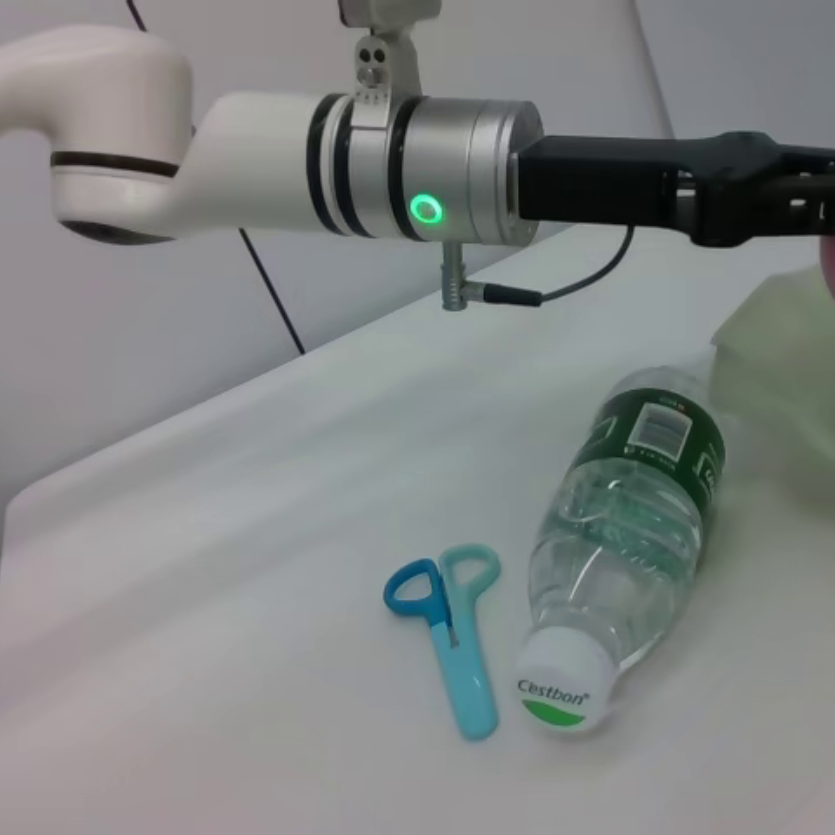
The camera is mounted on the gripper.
1. Would you advise leaving a smaller empty area for the bottle located at (623,531) than for the cap located at (566,670) on a desk?
no
2. If the image were flipped so that left becomes right, which side of the bottle located at (623,531) would the scissors be on, left or right?
right
3. When sorting by increasing size, is it an error if the cap located at (566,670) comes earlier than the bottle located at (623,531)?
no
4. If only the right half of the picture were kept, would the cap located at (566,670) be cropped out?
no
5. Is the x-value of the scissors larger than that of the bottle located at (623,531) in the image?
no
6. If you cropped rows off the top of the photo one at a time, which of the bottle located at (623,531) or the cap located at (566,670) would disappear first?
the bottle
